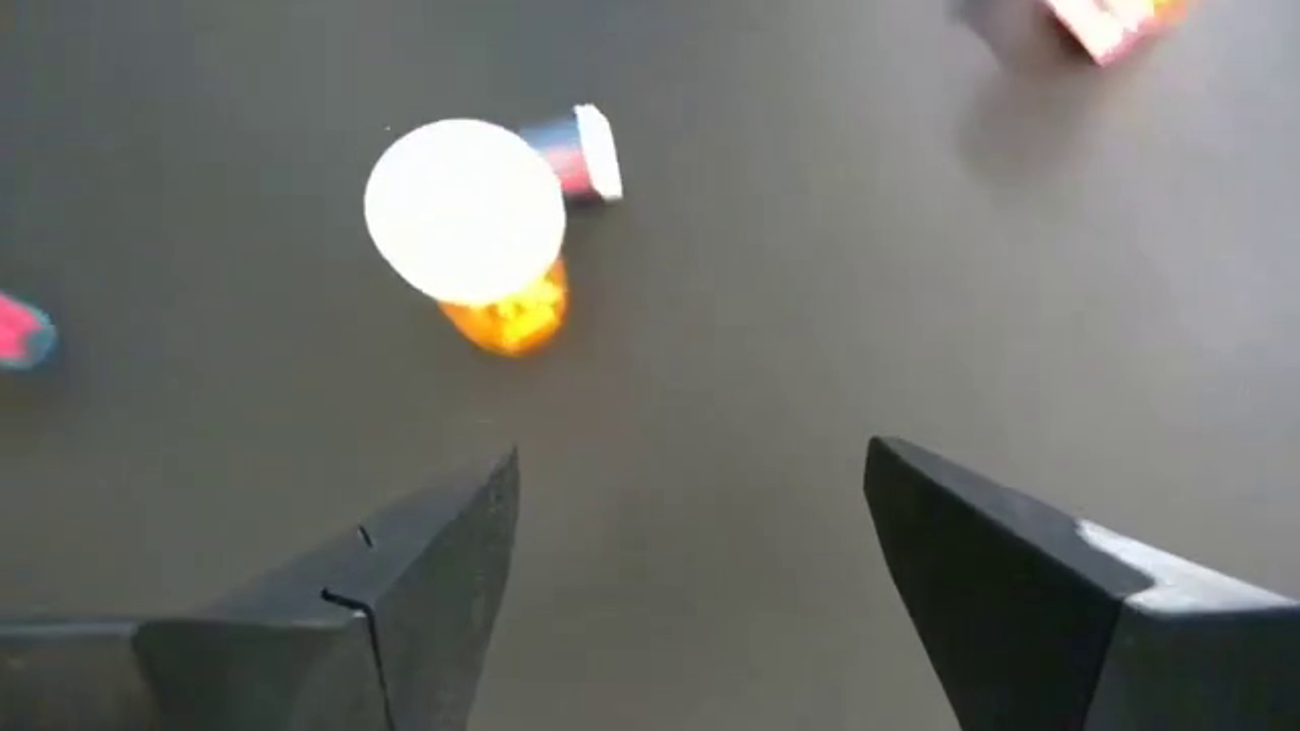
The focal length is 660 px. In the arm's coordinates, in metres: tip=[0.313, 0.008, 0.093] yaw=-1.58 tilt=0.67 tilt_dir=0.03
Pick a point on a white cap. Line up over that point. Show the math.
White cap: at (462, 189)
Where the gripper would land: (691, 521)
Error right in the picture ≈ -0.058 m
Error up in the picture ≈ 0.075 m
Picture right, in the arm's axes = (cos(yaw), sin(yaw)) = (cos(-1.58), sin(-1.58)) = (-0.009, -1.000)
Picture up, in the arm's axes = (-sin(yaw), cos(yaw)) = (1.000, -0.009)
Move = error right · picture right + error up · picture up = -0.058 · (-0.009, -1.000) + 0.075 · (1.000, -0.009) = (0.076, 0.057) m
Goal = tip + move = (0.313, 0.008) + (0.076, 0.057) = (0.389, 0.065) m
Length of the move = √(0.076² + 0.057²) = 0.095 m
Lined up before the move (within 0.02 m)? 0.095 ≥ 0.02, so no
